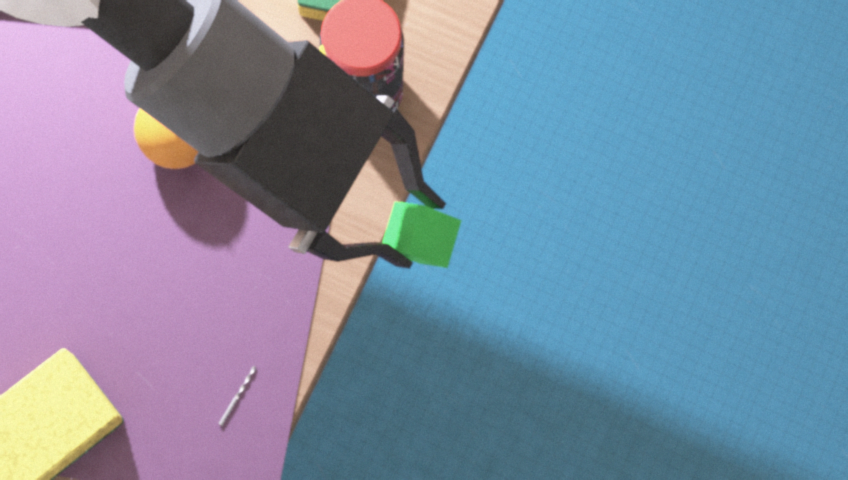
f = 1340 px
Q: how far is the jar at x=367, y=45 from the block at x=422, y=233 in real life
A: Approximately 29.6 centimeters.
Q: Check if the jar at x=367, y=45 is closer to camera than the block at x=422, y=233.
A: No.
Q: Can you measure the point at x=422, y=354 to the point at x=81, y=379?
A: Approximately 87.7 centimeters.
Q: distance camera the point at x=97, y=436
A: Approximately 102.0 centimeters.
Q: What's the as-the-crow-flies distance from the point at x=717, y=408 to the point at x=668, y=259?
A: Approximately 21.9 centimeters.
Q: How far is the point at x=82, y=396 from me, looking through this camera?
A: Approximately 101.8 centimeters.
